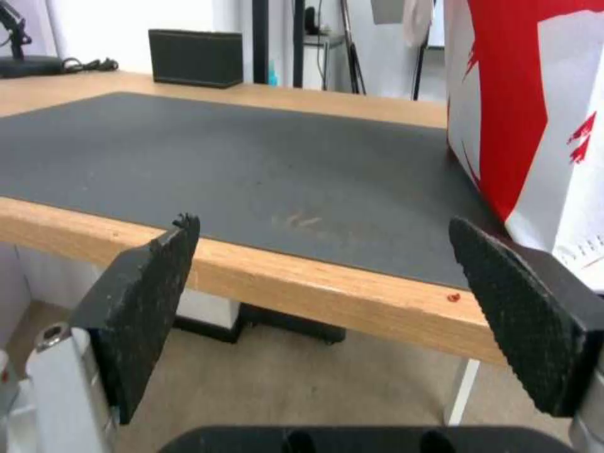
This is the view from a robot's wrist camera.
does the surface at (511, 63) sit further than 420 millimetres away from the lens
No
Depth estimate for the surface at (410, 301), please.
210 millimetres
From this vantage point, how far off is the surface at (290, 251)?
241 millimetres
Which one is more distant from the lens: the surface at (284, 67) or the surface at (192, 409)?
The surface at (284, 67)
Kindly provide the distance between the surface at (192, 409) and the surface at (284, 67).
1197 millimetres
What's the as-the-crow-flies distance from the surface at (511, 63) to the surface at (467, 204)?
118 millimetres
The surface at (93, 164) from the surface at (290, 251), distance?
265 millimetres
